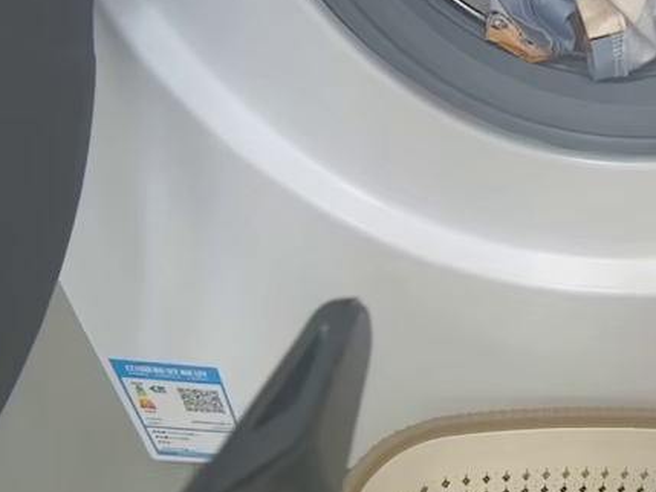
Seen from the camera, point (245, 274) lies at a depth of 16.8 in.
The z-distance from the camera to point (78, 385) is 25.3 in.
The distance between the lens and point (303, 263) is 16.3 in.
